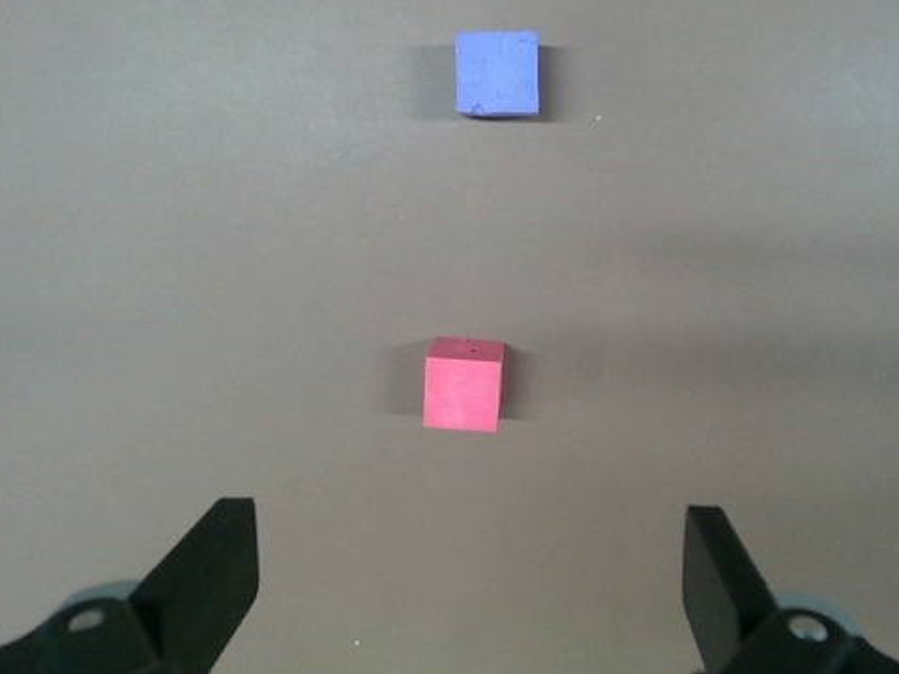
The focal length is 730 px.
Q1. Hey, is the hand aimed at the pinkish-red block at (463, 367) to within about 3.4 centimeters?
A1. No.

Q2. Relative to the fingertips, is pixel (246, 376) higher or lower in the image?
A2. Higher.

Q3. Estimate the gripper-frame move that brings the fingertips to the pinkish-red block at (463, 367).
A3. 3.3 centimeters left / 5.0 centimeters down / 41.0 centimeters forward.

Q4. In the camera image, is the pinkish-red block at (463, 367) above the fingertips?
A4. Yes.

